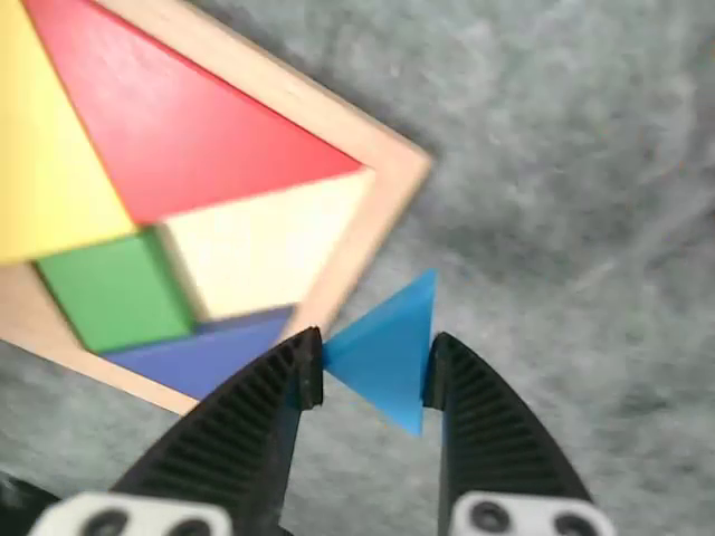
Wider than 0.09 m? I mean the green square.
nope
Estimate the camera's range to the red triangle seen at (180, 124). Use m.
0.13 m
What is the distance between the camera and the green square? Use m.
0.15 m
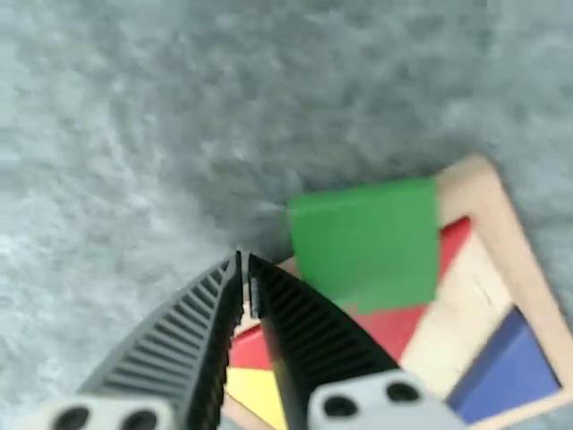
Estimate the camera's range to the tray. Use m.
0.11 m
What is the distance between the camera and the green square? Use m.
0.11 m
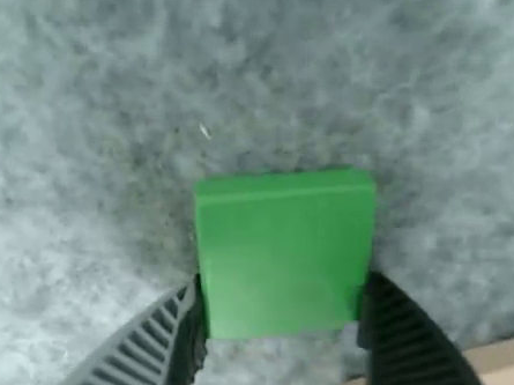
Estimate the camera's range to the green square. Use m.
0.10 m
